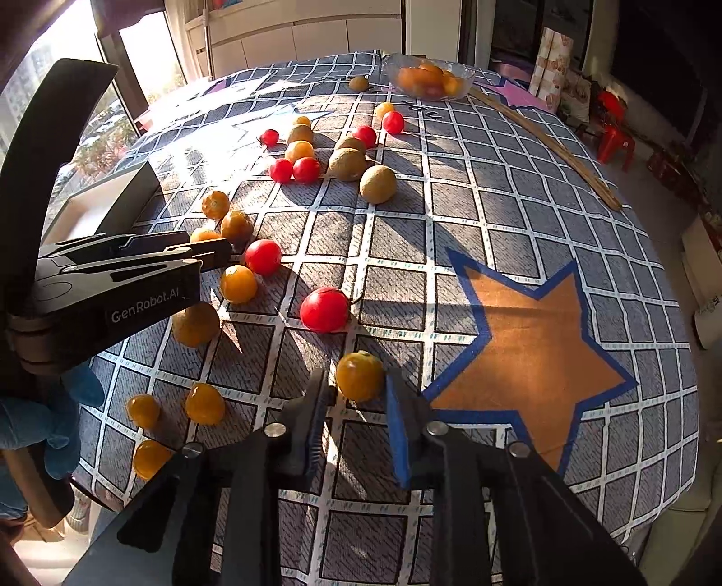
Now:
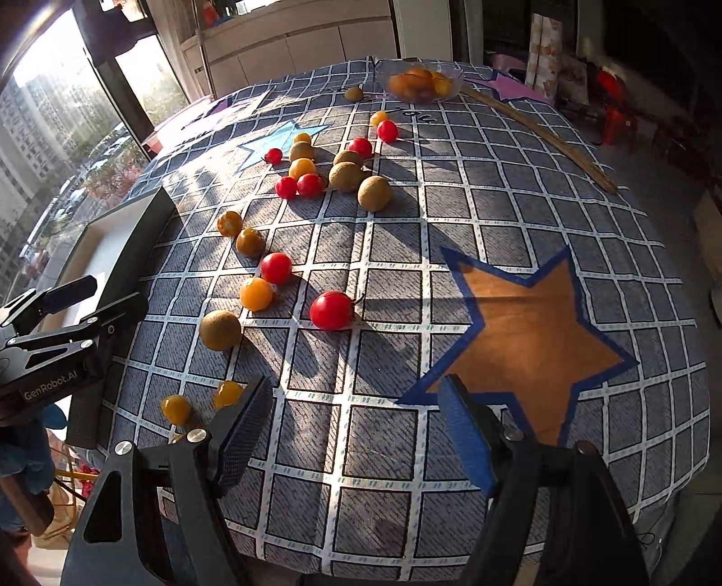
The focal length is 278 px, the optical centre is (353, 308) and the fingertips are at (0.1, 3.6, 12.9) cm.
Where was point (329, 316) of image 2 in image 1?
[322, 316]
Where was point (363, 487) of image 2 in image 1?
[354, 511]
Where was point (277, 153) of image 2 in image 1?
[274, 134]
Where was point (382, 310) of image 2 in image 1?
[381, 313]
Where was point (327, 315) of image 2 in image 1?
[320, 315]
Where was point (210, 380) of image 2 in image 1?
[182, 379]
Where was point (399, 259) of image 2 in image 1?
[401, 257]
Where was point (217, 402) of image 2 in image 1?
[189, 405]
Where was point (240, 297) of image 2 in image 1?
[221, 286]
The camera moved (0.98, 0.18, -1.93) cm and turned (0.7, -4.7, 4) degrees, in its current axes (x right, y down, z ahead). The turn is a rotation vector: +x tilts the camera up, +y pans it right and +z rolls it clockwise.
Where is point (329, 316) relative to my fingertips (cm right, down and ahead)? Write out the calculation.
Match in image 1: (322, 316)
Lens distortion: small
With the camera's turn undone = (322, 316) rotated by (-0.7, 4.7, -4) degrees = (346, 321)
Parallax in x = 346 - 329 = 17 px
Pixels from centre = 346 - 353 = -7 px
Depth = (focal length × move right - pixels from centre × move ahead) / parallax = (278 × 0.98 - (-7) × (-1.93)) / 17 = (272.44 - 13.51) / 17 = 258.93 / 17 = 15.2 cm
Right of the camera = (x - centre x) × depth / focal length = (329 - 353) × 15.2 / 278 = -1.3 cm
Down from the camera = (y - centre y) × depth / focal length = (316 - 308) × 15.2 / 278 = 0.4 cm
Offset = (right, down, depth) - fingertips = (-1.3, 0.4, 15.2) - (0.1, 3.6, 12.9) = (-1.4, -3.2, 2.3) cm
Between the fingers? no
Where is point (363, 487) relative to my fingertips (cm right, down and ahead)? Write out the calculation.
Match in image 1: (354, 511)
Lens distortion: too large to triangulate
Depth by eye ≈ 11.5 cm
Right of the camera ≈ 0.4 cm
Down from the camera ≈ 8.8 cm
Offset = (right, down, depth) - fingertips = (0.4, 8.8, 11.5) - (0.1, 3.6, 12.9) = (0.3, 5.2, -1.4) cm
Between the fingers? no
